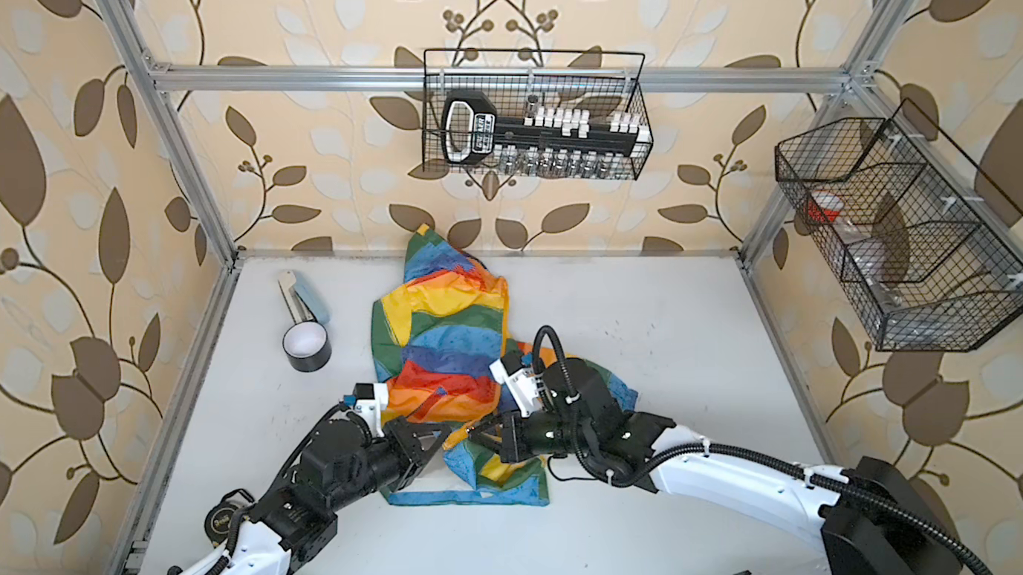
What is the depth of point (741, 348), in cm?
107.0
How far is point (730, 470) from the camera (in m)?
0.529
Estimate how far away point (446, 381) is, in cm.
97.4
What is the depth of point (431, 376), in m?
0.969
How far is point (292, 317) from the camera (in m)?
1.085
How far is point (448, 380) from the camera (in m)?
0.972
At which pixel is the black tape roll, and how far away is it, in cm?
(306, 345), 107.7 cm
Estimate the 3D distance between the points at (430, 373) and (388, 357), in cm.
9.6
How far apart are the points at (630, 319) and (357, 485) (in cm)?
68.8
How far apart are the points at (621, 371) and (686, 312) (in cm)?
21.0
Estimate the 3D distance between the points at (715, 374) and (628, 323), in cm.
18.7
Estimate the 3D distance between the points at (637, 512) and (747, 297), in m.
0.552
